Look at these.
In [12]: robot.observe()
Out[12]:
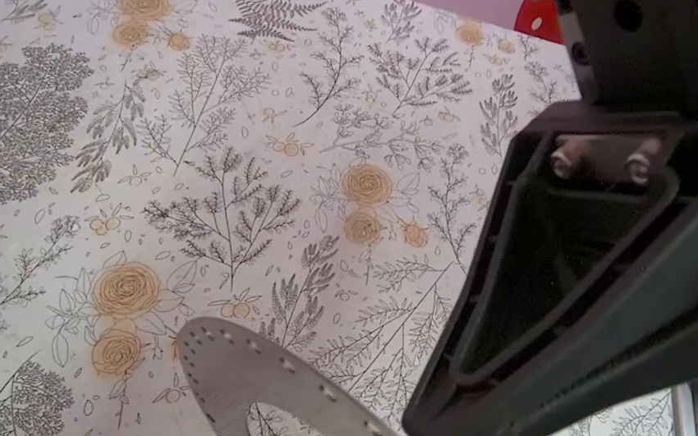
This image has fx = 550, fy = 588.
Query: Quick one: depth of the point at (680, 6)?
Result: Roughly 9.6 centimetres from the viewpoint.
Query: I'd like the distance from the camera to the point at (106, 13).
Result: It's about 53.0 centimetres away.
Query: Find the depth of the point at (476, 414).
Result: 9.5 centimetres or so.
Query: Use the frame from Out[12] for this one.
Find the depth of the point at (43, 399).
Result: Roughly 32.4 centimetres.
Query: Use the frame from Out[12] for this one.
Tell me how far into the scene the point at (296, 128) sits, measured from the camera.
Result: I'd say 46.7 centimetres.
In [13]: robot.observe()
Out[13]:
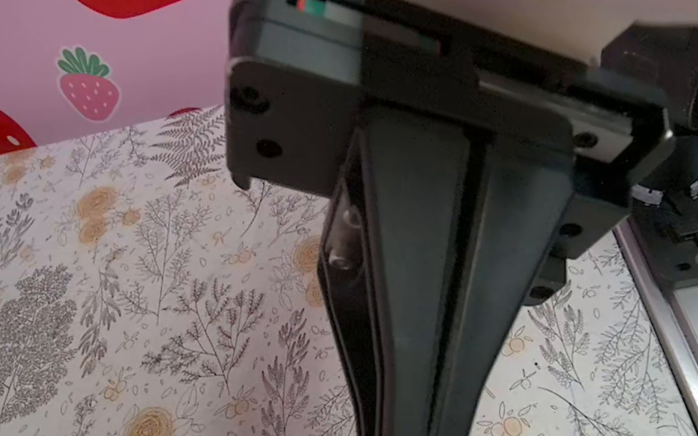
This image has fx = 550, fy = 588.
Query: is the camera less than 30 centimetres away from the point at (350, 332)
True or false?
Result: True.
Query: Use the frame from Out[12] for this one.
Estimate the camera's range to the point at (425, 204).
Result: 43.1 centimetres or so.
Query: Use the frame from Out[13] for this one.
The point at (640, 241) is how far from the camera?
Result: 39.7 centimetres.
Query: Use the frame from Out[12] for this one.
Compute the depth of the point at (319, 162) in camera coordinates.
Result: It's roughly 44.7 centimetres from the lens.
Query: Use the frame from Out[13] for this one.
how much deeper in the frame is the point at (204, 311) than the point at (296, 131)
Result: Around 34.7 centimetres deeper.
